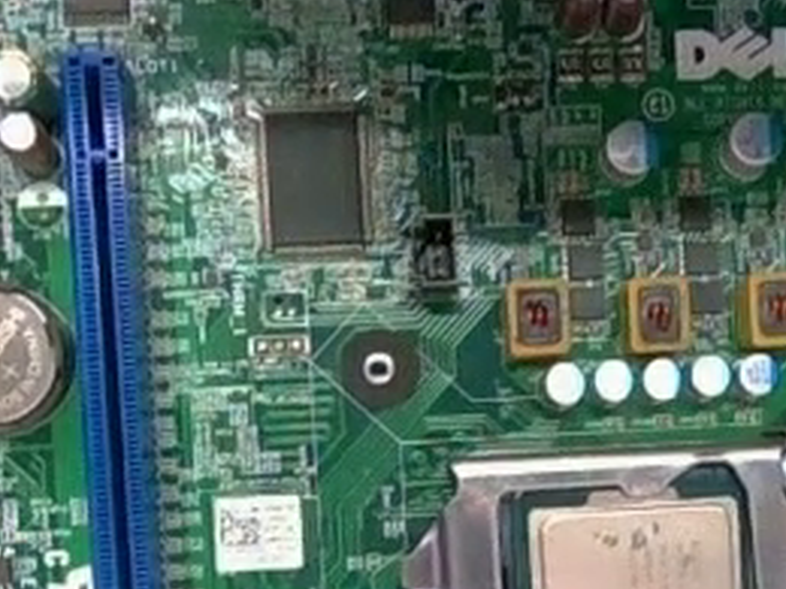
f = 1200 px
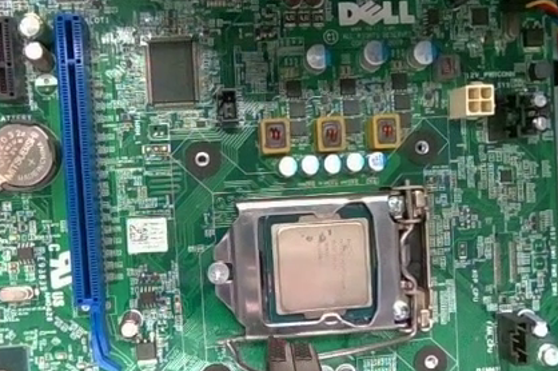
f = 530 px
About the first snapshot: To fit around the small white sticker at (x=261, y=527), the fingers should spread 0.5 inches.
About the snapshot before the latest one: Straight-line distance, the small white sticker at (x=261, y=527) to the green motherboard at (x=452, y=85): 2.9 inches.
